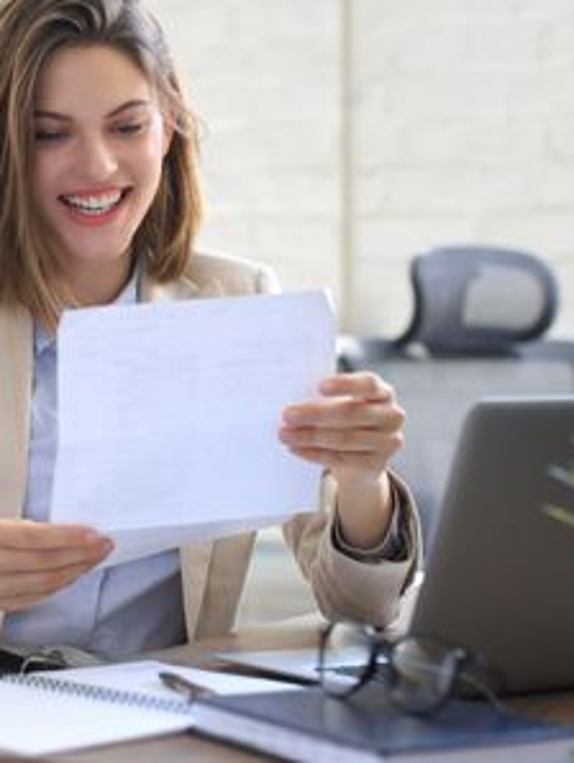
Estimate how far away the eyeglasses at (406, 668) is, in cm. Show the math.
Edges: (317, 654), (496, 695)
True size across the line of sight ~ 10.0 cm
Apparent size = sqrt((496 - 317)**2 + (695 - 654)**2) = 184 px
Focal length ~ 1860 px
Depth = focal length * true size / apparent size = 1860 * 10.0 / 184 = 101.1 cm
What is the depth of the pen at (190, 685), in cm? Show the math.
Edges: (158, 673), (211, 698)
True size across the line of sight ~ 3.8 cm
Apparent size = sqrt((211 - 158)**2 + (698 - 673)**2) = 59 px
Depth = focal length * true size / apparent size = 1860 * 3.8 / 59 = 119.8 cm
